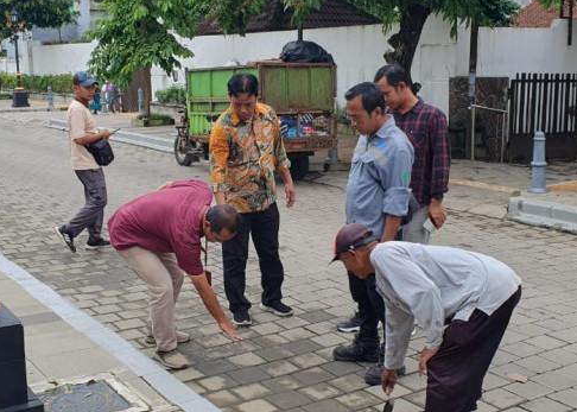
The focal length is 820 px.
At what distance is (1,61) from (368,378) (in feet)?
152

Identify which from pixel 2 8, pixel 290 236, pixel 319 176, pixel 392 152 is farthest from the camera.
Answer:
pixel 2 8

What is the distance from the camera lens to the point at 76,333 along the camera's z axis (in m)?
5.95

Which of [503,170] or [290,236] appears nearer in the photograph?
[290,236]

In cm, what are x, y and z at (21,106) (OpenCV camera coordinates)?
(-1076, -402, 3318)

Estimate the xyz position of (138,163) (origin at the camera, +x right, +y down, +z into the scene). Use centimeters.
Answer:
(-303, -86, 1658)

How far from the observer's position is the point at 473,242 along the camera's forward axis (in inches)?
365

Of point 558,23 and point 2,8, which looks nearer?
point 558,23

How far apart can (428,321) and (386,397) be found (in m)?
1.44

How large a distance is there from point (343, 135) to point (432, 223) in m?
14.0

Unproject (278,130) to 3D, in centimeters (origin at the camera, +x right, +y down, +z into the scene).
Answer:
(-8, -60, 653)

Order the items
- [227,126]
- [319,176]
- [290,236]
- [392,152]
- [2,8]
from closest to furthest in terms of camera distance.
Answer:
1. [392,152]
2. [227,126]
3. [290,236]
4. [319,176]
5. [2,8]

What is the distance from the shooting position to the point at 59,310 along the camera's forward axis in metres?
6.51

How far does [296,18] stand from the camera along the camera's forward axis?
548 inches

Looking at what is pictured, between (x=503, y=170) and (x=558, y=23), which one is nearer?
(x=503, y=170)

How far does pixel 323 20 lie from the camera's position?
1955 cm

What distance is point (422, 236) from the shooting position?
223 inches

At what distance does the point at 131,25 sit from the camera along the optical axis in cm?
2087

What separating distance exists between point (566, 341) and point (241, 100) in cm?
295

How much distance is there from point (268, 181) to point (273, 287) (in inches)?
34.8

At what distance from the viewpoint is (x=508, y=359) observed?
5.62m

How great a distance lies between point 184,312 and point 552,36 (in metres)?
12.9

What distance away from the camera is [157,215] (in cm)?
517
